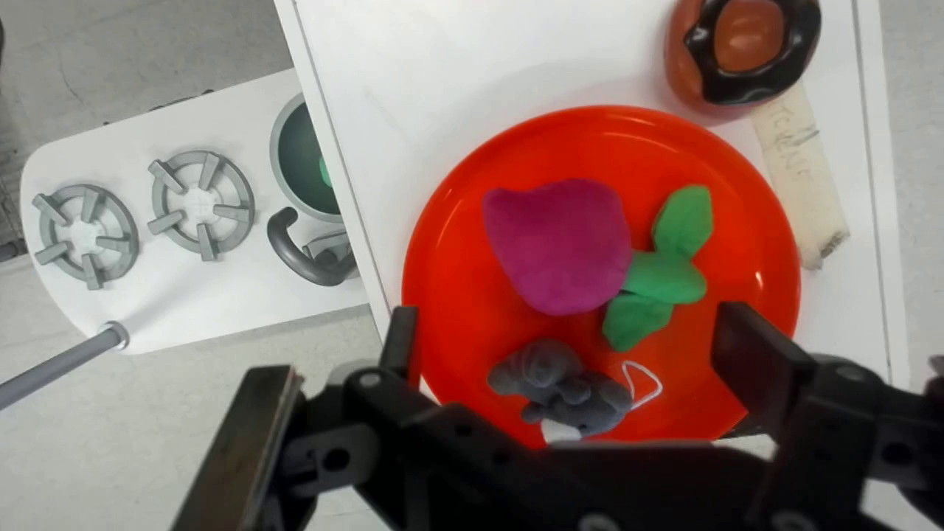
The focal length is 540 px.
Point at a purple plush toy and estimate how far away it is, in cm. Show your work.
Position in the image: (555, 226)
Edge pixels: (497, 256), (629, 239)
Size in pixels = √((629 - 497)² + (256 - 239)²) = 133 px
Physical size ≈ 5.9 cm
Distance = focal length · physical size / size in pixels = 540 · 5.9 / 133 = 24.0 cm
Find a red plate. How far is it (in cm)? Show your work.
Position in the image: (634, 148)
Edge pixels: (403, 283), (798, 266)
Size in pixels = √((798 - 403)² + (283 - 266)²) = 395 px
Physical size ≈ 18.0 cm
Distance = focal length · physical size / size in pixels = 540 · 18.0 / 395 = 24.6 cm
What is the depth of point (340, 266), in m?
0.56
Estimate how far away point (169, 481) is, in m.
1.34
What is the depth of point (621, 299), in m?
0.26
